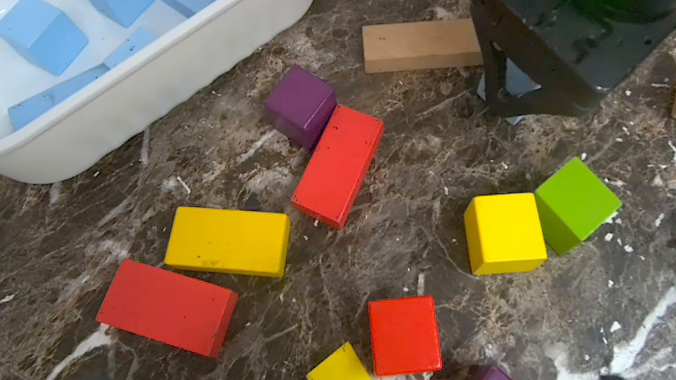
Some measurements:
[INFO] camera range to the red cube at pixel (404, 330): 209 mm.
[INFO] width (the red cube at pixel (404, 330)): 29 mm.
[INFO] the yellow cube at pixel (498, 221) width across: 34 mm.
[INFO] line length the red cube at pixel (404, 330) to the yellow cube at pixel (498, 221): 65 mm.
